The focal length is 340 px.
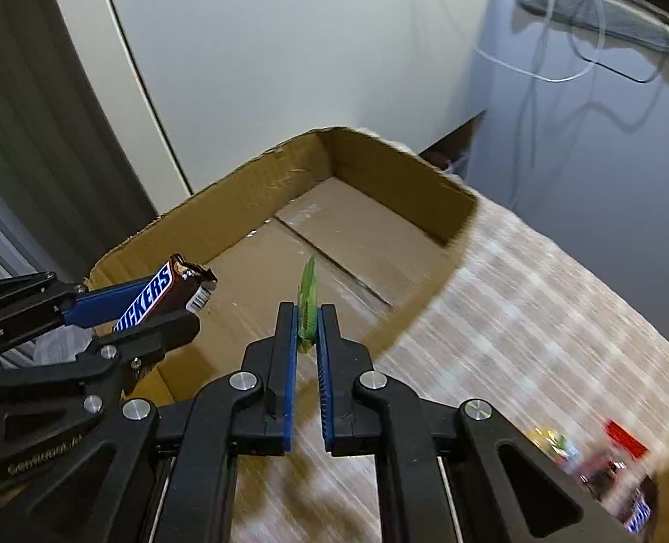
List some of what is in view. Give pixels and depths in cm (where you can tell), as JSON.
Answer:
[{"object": "checked table", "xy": [550, 319], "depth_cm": 22.8}, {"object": "thin green packet", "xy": [308, 301]}]

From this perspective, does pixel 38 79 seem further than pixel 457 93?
No

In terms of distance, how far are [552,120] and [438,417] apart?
68.8 centimetres

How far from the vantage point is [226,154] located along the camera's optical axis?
0.320 meters

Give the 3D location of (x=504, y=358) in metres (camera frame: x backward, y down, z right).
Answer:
(-0.219, 0.065, 0.122)

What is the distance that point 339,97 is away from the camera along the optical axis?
370mm

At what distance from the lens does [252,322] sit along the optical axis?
249 millimetres

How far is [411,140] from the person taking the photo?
52.5 centimetres

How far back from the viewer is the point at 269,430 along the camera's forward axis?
0.224 ft

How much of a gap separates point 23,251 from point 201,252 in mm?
308

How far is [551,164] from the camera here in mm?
587

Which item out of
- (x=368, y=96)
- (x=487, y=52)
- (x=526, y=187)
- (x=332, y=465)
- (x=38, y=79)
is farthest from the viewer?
(x=526, y=187)

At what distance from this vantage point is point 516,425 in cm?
18.9

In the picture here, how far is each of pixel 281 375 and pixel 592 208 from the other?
2.435ft

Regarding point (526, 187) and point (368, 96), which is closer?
point (368, 96)

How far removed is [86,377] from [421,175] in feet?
0.827

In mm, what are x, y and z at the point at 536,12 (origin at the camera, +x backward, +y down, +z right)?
(-387, -428, 373)

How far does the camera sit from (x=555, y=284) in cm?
24.5
